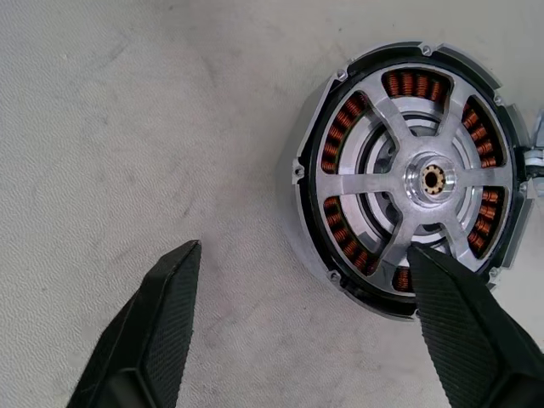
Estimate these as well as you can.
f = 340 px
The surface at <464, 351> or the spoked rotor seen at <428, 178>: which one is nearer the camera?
surface at <464, 351>

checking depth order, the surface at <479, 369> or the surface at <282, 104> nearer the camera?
surface at <479, 369>

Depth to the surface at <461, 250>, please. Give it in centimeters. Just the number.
11.3

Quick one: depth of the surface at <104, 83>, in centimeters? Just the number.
11.0

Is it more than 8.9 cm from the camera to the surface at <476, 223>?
yes

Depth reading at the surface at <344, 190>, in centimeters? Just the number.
10.4

